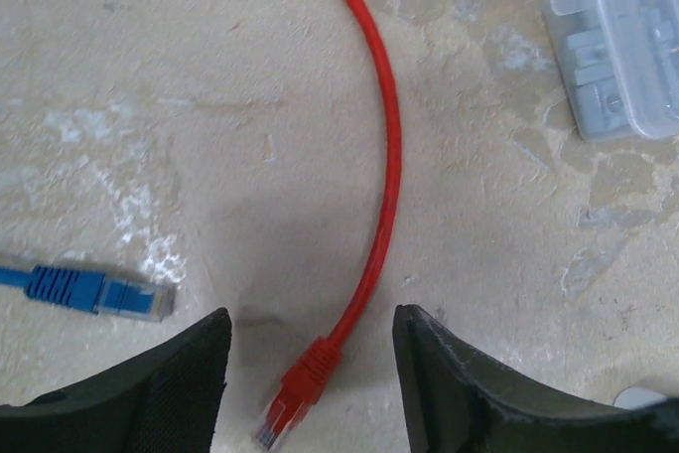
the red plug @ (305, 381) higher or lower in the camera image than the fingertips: lower
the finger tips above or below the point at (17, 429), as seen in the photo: above
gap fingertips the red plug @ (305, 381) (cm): 2.5
